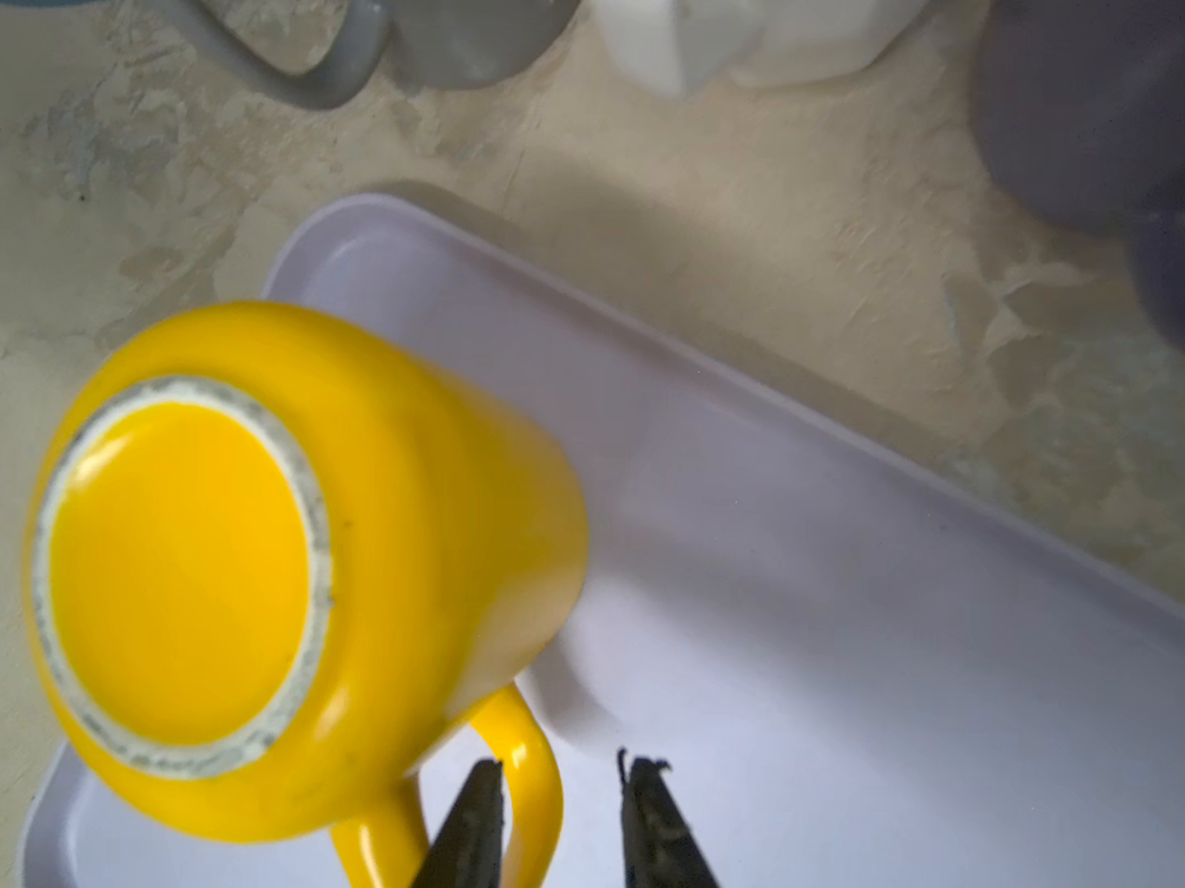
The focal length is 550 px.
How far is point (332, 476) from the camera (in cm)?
7.1
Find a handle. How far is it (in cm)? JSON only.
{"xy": [378, 840], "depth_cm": 8.7}
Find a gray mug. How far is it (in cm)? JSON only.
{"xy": [454, 42], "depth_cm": 15.9}
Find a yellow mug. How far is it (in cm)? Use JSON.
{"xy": [307, 534], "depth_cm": 7.0}
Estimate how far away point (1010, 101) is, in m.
0.125
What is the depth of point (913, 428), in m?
0.147
